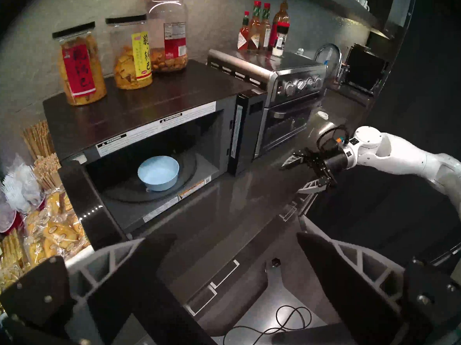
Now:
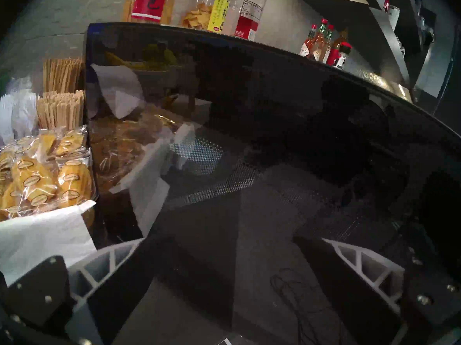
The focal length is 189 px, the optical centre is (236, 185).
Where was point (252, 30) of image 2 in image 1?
[180, 47]
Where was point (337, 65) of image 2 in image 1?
[276, 47]
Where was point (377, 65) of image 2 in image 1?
[340, 12]
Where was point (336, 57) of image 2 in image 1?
[275, 37]
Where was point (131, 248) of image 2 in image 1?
on the gripper
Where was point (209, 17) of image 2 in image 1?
[134, 65]
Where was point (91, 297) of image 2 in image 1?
on the gripper
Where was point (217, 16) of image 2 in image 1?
[140, 63]
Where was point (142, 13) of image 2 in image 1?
[79, 91]
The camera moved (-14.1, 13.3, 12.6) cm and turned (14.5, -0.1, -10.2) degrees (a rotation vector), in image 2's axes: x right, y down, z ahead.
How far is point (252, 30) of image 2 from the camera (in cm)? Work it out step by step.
Match in image 1: (180, 47)
Lens distortion: too large to triangulate
Depth ≈ 46.2 cm
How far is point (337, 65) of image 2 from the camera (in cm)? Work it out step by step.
Match in image 1: (276, 47)
Lens distortion: too large to triangulate
Depth ≈ 61.2 cm
